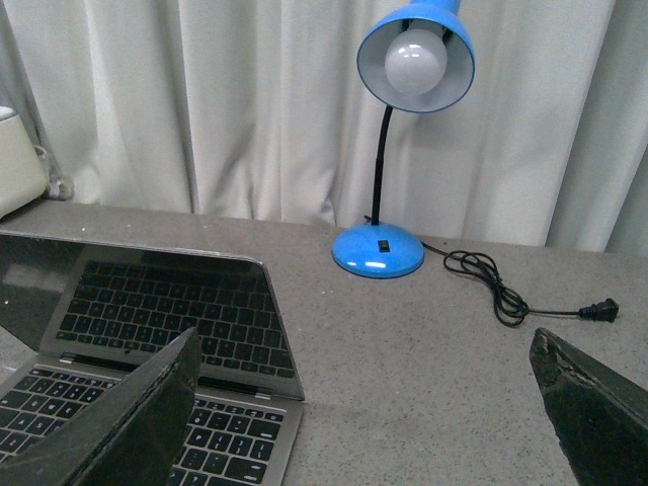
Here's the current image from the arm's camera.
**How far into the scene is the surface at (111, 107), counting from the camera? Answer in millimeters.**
655 mm

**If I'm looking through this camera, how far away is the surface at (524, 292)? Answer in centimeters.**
54.4 cm

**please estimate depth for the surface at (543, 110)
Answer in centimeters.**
55.6 cm

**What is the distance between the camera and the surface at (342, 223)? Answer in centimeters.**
70.7 cm

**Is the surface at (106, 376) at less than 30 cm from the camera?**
no

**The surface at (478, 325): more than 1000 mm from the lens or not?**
no

